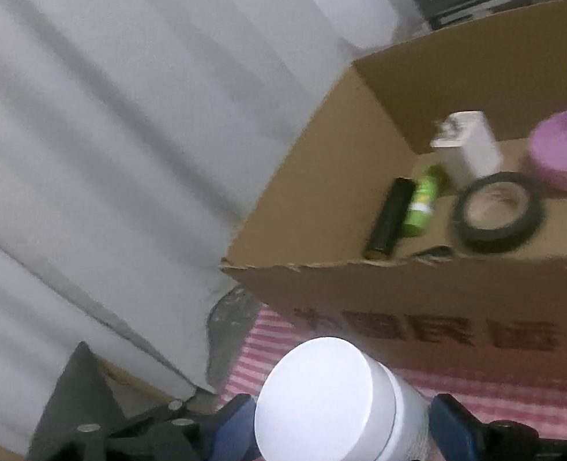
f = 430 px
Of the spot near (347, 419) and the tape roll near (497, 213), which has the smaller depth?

spot near (347, 419)

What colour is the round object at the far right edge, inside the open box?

Pinkish purple

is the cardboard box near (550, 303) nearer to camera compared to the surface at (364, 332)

Yes.

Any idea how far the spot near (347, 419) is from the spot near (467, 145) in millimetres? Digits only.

235

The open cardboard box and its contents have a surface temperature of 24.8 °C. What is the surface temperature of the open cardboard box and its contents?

24.8 °C

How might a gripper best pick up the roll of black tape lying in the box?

Pinch it across its outer rim

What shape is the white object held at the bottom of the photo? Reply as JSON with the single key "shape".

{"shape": "cylinder"}

